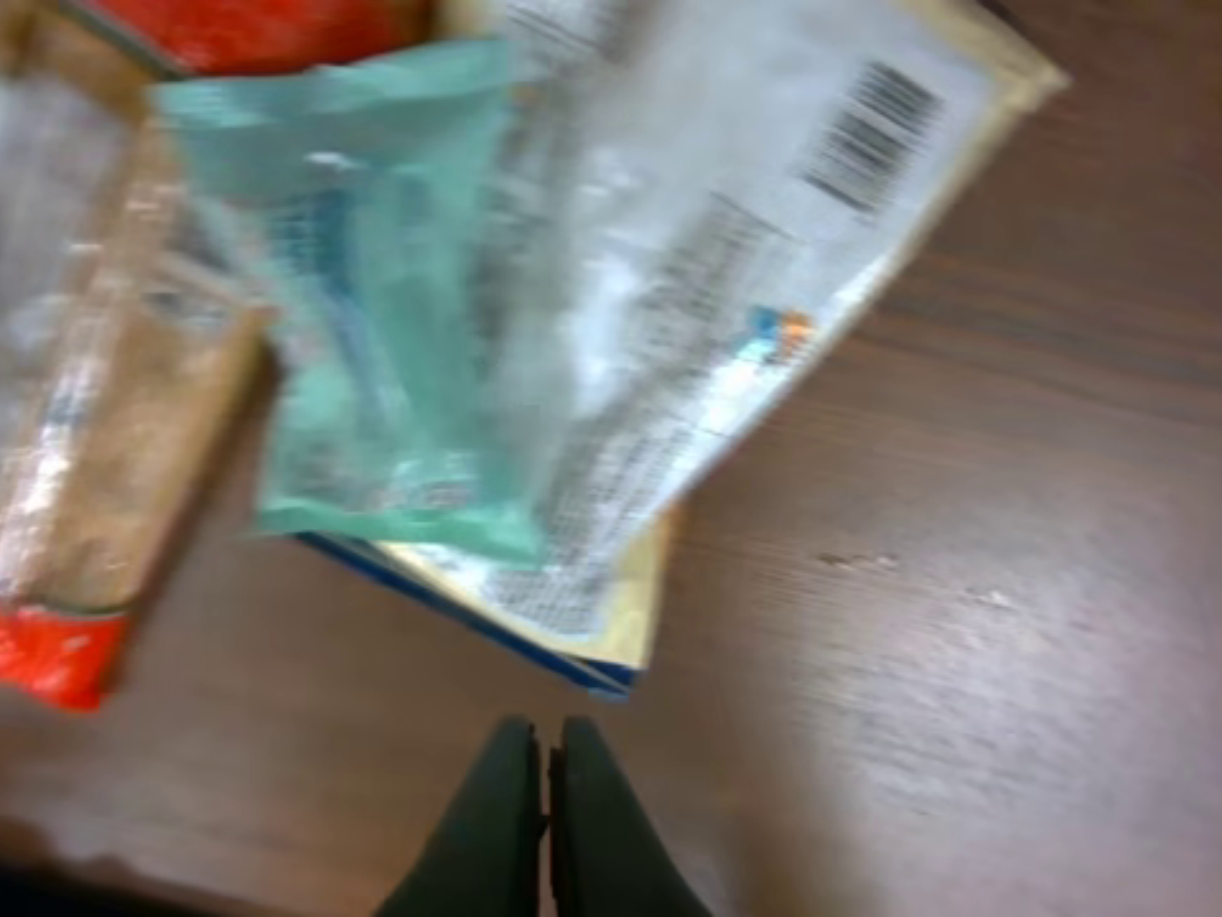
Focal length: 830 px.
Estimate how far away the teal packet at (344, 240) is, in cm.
21.3
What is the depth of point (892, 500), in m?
0.253
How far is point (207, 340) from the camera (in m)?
0.234
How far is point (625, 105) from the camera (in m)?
0.192
